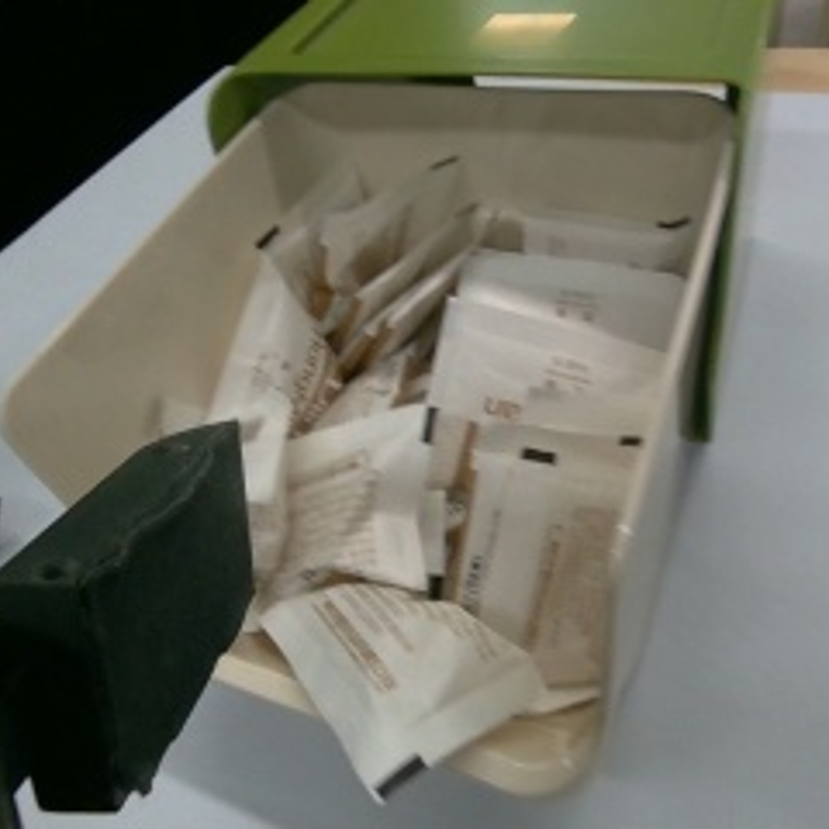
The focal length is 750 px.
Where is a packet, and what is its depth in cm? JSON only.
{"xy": [412, 678], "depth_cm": 15.5}
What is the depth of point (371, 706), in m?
0.15
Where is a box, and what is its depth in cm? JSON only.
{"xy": [595, 150], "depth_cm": 20.4}
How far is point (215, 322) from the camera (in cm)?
20.9
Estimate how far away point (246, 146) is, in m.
0.21
